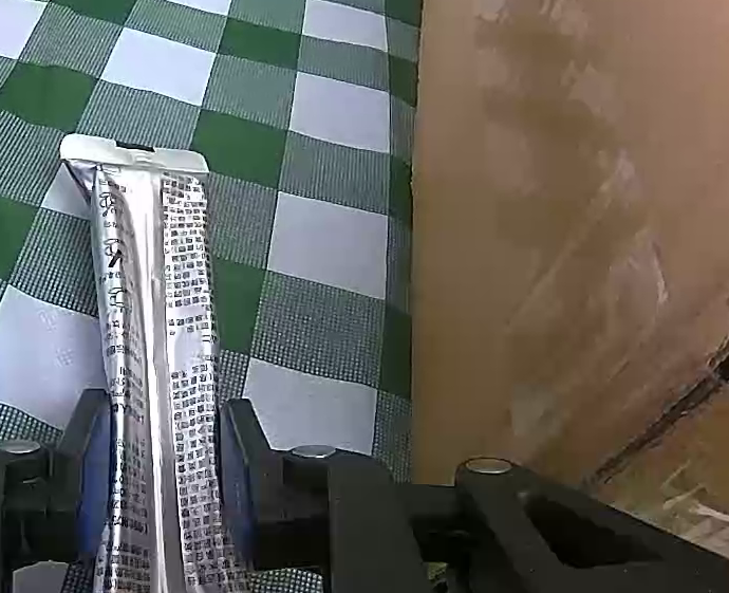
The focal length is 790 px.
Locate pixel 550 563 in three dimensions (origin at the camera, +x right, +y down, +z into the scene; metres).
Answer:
(0.019, 0.026, 0.074)

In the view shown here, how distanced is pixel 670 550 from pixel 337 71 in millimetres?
229

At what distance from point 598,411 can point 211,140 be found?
157 mm

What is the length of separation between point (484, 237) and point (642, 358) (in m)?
0.074

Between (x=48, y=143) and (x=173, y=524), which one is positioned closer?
(x=173, y=524)

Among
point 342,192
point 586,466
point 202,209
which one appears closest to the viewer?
point 586,466

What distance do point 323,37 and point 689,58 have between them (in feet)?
0.663

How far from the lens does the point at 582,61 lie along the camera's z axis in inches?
5.54

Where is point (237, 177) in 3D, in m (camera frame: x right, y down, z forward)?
(-0.037, -0.035, 0.227)

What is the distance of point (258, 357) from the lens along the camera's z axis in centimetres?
19.4

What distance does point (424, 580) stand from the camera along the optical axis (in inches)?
2.83

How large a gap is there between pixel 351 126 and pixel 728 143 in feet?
0.578

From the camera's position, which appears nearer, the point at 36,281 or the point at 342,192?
the point at 36,281

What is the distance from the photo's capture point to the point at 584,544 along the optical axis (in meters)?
0.083

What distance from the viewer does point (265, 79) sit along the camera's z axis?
0.259 m

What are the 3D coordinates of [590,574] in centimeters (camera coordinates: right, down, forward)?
(2.3, 2.7, 7.1)

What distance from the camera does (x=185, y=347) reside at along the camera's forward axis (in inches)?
5.90

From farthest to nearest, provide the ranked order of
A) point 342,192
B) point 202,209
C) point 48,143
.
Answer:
1. point 342,192
2. point 48,143
3. point 202,209

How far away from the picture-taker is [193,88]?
0.803 feet

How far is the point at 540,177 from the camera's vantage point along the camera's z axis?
0.151 meters

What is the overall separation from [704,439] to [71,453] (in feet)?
0.292

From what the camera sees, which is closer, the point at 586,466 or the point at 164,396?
the point at 586,466

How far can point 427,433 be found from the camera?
0.185m
